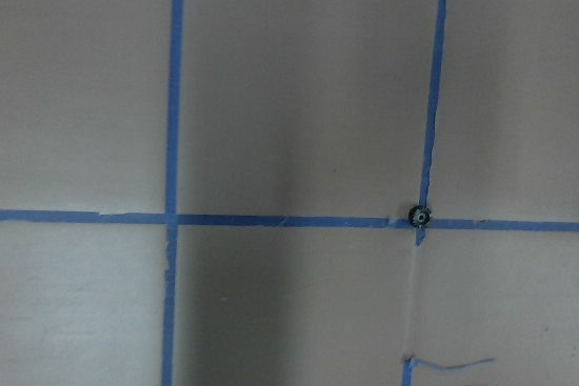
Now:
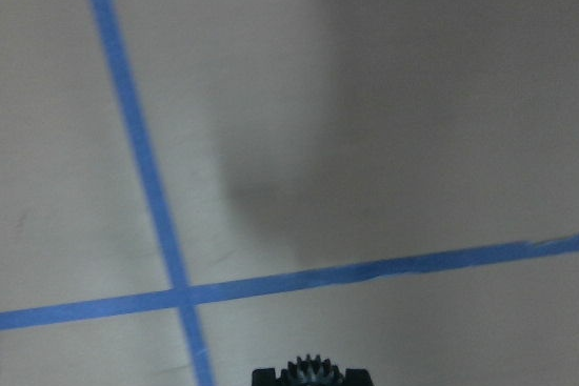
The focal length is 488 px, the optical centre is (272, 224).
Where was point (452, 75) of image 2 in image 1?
[62, 114]
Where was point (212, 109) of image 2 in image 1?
out of view
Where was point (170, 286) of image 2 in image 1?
out of view
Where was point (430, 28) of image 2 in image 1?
[51, 88]
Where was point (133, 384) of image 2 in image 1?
out of view
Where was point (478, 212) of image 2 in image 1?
[73, 192]
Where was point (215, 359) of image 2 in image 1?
out of view
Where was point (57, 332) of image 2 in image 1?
out of view
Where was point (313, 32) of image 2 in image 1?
out of view
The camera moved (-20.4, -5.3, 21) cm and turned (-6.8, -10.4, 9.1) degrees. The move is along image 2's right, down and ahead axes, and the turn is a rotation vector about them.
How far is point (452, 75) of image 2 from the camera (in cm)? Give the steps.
Match in image 1: (62, 114)
Lens distortion: small
Without the rotation = (62, 114) rotated by (6.8, 10.4, -9.1) degrees = (137, 87)
Parallax in x = 137 - 452 = -315 px
Pixels from centre = 137 - 272 = -135 px
Depth = (focal length * move right - pixels from centre * move ahead) / parallax = (488 * (-20.4) - (-135) * 21) / (-315) = (-9955.2 - (-2835)) / (-315) = -7120.2 / (-315) = 22.6 cm
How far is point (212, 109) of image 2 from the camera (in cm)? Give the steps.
Match in image 1: out of view, so can't triangulate
Depth by eye ~ 23.0 cm
